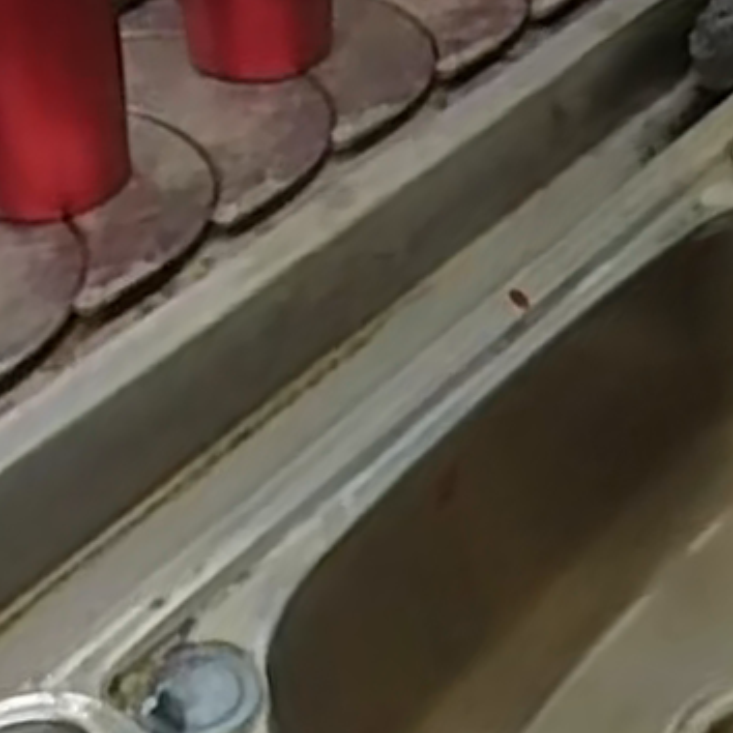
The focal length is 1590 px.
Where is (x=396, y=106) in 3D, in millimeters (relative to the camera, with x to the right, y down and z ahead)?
(14, -125, 757)

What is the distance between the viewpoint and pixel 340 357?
71.1 cm

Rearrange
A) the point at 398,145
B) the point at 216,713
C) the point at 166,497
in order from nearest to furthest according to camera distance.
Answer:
the point at 216,713, the point at 166,497, the point at 398,145

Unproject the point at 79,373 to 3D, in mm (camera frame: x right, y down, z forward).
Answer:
(-110, 2, 621)

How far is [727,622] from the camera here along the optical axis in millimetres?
755

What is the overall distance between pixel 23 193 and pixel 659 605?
35.1 cm

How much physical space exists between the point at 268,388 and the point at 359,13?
9.37 inches

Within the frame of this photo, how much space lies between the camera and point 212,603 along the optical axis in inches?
22.23

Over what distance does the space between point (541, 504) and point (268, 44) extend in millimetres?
283

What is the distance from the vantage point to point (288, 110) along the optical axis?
0.759 m

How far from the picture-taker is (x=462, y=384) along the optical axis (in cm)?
64.2

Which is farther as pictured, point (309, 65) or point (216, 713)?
point (309, 65)

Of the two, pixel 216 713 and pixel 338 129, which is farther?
pixel 338 129

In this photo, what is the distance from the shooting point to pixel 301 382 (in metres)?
0.703

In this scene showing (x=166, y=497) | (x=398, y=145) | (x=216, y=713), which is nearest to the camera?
(x=216, y=713)

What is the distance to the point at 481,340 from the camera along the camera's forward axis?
66.3 centimetres

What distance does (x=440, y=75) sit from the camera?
0.775 m

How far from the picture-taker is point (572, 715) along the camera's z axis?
74.8 centimetres

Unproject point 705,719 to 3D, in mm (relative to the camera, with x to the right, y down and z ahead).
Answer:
(148, 154, 693)

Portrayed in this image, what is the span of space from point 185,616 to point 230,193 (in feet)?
0.716

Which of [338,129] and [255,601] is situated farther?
[338,129]

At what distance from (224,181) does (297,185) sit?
1.31 inches

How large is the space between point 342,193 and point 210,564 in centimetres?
19.3
